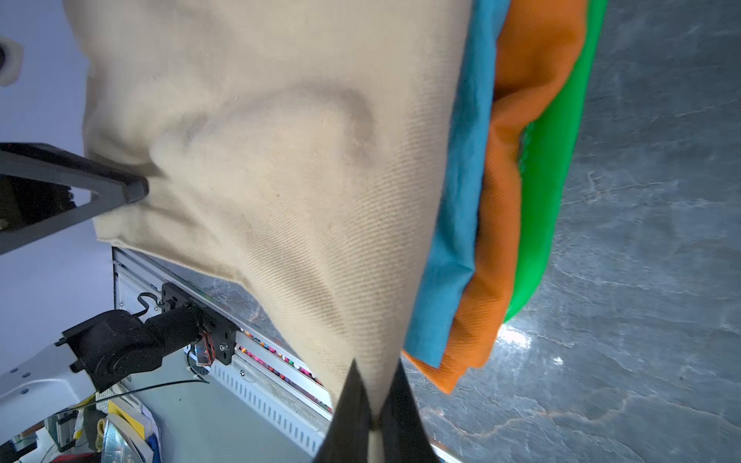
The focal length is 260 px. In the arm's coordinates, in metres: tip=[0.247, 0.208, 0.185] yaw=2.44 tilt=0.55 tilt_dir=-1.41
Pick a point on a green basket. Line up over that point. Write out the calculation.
Green basket: pixel (549, 137)
Going straight down, the gripper lands at: (407, 323)
Offset right in the image ≈ 0.061 m
Offset up in the image ≈ 0.089 m
Image right, in the arm's axes = (cos(yaw), sin(yaw)) = (cos(2.44), sin(2.44)) = (-0.764, 0.645)
Image up, in the arm's axes = (-sin(yaw), cos(yaw)) = (-0.645, -0.764)
Move = offset right × image right + offset up × image up = 0.061 × (-0.764, 0.645) + 0.089 × (-0.645, -0.764) = (-0.104, -0.029) m
New position = tip + move = (0.247, 0.208) + (-0.104, -0.029) = (0.143, 0.179) m
Length of the move = √((-0.104)² + (-0.029)²) = 0.108 m
Lined up before the move (within 0.02 m)? 0.108 ≥ 0.02, so no
